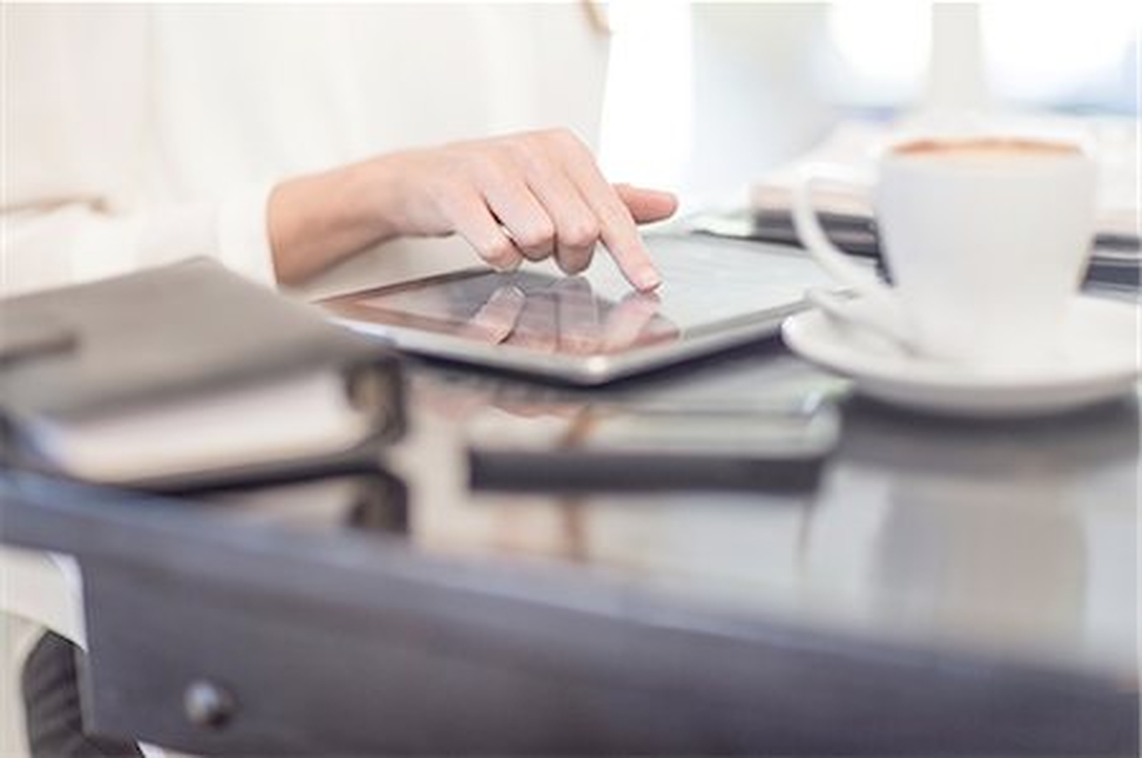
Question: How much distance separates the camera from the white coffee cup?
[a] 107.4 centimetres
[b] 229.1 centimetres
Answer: [a]

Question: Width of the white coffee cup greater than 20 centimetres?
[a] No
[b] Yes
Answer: [a]

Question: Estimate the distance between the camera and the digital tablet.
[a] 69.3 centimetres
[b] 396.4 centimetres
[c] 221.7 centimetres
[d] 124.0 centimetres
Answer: [d]

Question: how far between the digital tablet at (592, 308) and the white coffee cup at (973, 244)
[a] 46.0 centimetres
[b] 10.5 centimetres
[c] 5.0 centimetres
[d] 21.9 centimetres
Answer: [d]

